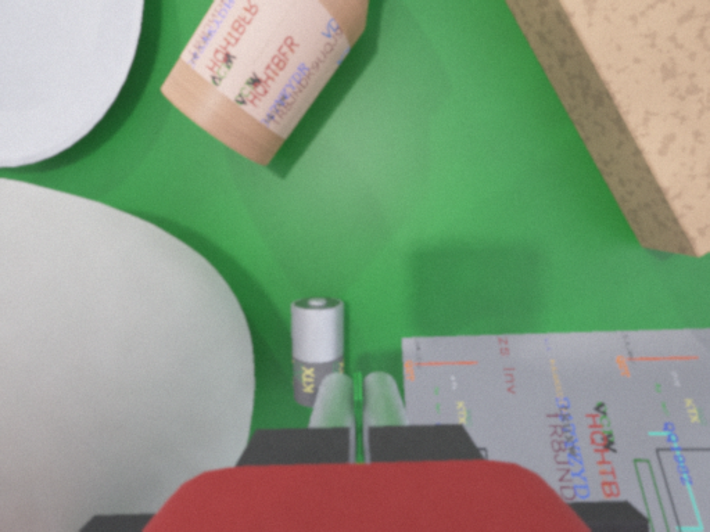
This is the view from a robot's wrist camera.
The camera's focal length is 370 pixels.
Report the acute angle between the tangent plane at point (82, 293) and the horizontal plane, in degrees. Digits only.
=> 87
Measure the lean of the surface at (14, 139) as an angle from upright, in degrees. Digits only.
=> 68
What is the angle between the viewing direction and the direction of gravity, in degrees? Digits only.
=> 11
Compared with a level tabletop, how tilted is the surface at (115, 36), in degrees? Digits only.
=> 21
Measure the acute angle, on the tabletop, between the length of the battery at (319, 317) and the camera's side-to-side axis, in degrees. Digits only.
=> 90
